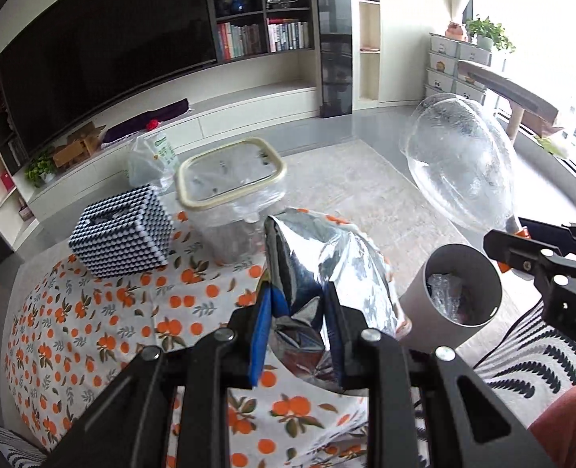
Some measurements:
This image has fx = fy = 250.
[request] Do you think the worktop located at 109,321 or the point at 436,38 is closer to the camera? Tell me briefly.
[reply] It looks like the worktop located at 109,321 is nearer.
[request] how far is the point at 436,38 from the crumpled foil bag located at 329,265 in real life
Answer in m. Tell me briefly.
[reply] 2.363 metres or so.
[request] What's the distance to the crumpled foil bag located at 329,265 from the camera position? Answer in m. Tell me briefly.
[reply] Close to 0.123 metres.
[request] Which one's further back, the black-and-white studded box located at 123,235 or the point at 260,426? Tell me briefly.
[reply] The more distant is the black-and-white studded box located at 123,235.
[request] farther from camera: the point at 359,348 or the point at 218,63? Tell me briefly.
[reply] The point at 218,63 lies farther out.
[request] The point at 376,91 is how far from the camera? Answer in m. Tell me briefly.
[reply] 1.741 metres from the camera.
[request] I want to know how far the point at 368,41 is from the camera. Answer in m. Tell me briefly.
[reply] Depth: 1.481 metres.
